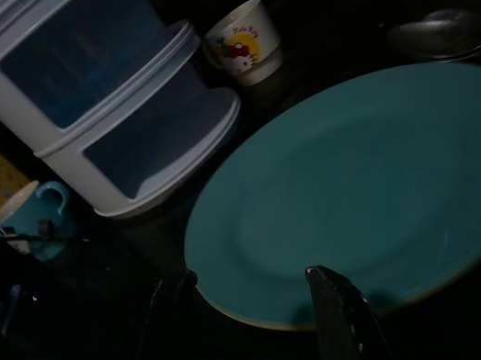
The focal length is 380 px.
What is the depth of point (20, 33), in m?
0.319
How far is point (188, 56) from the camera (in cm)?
39.0
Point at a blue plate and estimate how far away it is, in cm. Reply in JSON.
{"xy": [382, 183], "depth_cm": 22.7}
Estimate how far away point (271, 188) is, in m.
0.294
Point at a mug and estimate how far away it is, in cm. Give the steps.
Position in the image: (243, 45)
Edges: (215, 66), (274, 27)
Size in the image = sqrt((274 - 215)^2 + (66 - 27)^2) = 71 px
Real size: about 9.1 cm
Depth = focal length * real size / size in the image = 380 * 9.1 / 71 = 48.7 cm
